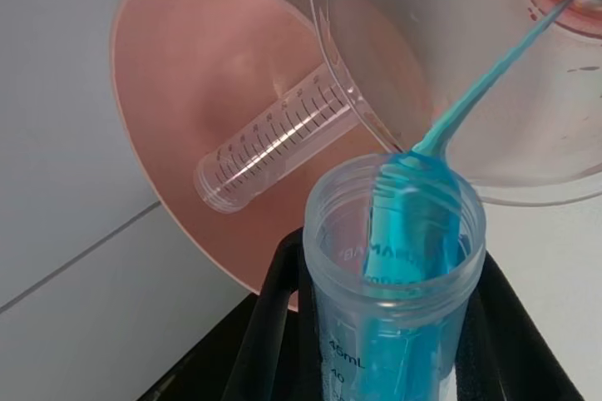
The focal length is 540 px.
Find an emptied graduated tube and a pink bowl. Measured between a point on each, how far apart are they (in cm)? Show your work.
Emptied graduated tube: at (311, 116), depth ≈ 22.1 cm
Pink bowl: at (214, 45), depth ≈ 24.1 cm
Gap across the image ≈ 5.8 cm
Depth gap = 24.1 − 22.1 = 2.0 cm
Total distance = √(gap across the image² + depth gap²) = √(5.8² + 2.0²) = 6.1 cm
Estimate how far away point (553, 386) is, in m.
0.081
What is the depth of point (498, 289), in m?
0.102
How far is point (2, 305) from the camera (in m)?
0.354
